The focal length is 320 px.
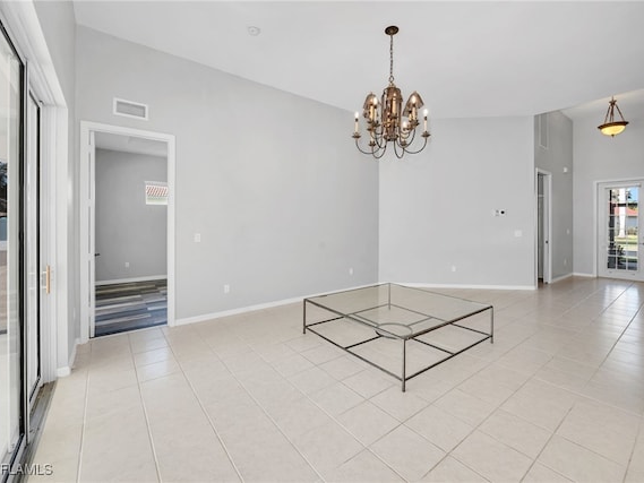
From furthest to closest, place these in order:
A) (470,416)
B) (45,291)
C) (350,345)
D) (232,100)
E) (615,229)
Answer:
(615,229) → (232,100) → (350,345) → (45,291) → (470,416)

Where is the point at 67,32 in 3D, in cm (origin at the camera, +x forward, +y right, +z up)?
(268, -207, 171)

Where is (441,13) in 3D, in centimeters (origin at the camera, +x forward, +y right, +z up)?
(288, 112, 212)

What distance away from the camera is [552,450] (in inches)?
64.7

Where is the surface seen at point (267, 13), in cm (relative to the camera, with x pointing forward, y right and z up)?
(299, -50, 214)

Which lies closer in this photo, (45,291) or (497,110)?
(45,291)

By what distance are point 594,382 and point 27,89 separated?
4331mm

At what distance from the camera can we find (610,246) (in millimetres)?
6853

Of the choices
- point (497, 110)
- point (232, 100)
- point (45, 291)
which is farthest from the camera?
point (497, 110)

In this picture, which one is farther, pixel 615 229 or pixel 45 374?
pixel 615 229

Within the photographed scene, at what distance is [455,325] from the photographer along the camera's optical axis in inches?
146

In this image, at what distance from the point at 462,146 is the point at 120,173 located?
22.7 feet

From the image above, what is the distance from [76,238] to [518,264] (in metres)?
6.59

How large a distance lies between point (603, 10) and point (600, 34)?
1.45ft

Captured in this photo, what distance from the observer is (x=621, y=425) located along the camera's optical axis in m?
1.84

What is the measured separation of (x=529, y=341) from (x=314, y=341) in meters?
2.26

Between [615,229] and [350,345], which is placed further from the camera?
[615,229]

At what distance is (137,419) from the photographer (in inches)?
80.8

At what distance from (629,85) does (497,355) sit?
431 centimetres

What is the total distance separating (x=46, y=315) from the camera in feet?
8.21

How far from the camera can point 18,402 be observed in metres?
1.82

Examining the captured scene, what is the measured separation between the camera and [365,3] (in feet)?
9.21

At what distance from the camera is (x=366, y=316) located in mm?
3332
